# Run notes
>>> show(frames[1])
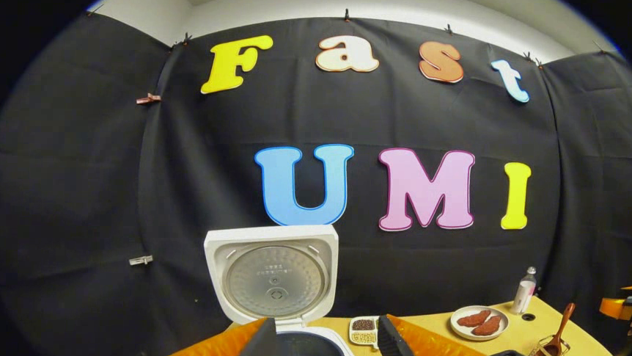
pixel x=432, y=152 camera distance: 28 inches
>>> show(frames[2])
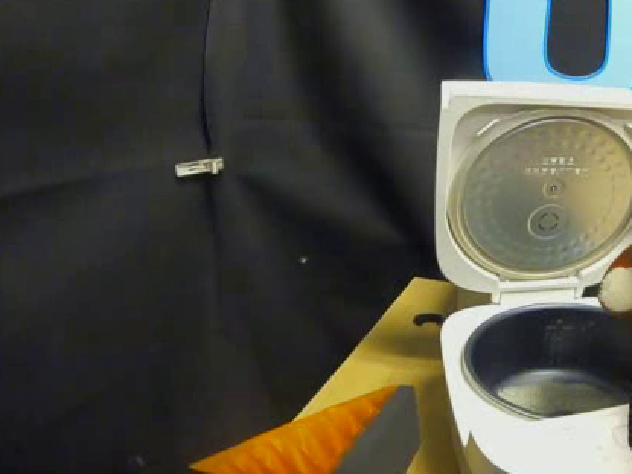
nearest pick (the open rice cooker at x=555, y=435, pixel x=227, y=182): the open rice cooker at x=555, y=435
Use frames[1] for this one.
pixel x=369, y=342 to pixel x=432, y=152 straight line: 27 inches
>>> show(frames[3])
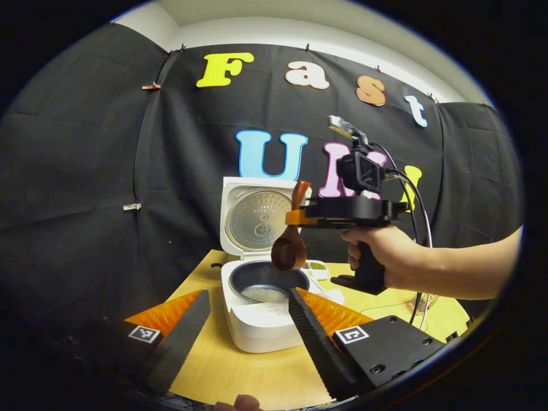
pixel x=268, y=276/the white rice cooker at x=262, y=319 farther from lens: pixel x=268, y=276
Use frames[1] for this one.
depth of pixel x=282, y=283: 15 inches
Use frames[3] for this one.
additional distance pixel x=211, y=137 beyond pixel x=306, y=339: 26 inches
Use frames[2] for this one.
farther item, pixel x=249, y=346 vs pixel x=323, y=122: pixel x=249, y=346
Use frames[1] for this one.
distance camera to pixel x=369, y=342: 18 inches
